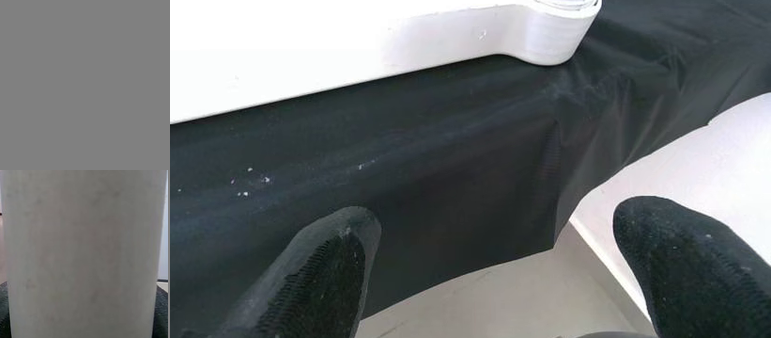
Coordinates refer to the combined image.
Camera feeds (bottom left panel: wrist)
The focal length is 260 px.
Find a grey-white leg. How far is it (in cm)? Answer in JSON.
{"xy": [83, 260], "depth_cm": 5.3}
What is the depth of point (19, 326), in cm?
6.0
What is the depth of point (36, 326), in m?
0.057
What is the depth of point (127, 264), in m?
0.054
